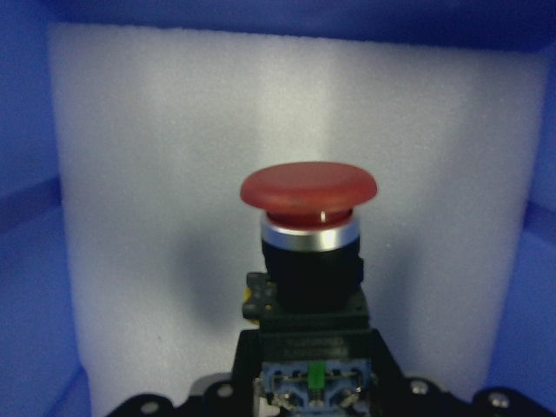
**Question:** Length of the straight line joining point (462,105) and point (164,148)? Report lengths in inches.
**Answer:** 4.3

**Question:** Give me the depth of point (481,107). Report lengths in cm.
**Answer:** 14.6

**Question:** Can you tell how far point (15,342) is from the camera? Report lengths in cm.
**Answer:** 12.9

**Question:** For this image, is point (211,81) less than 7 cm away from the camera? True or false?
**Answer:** false

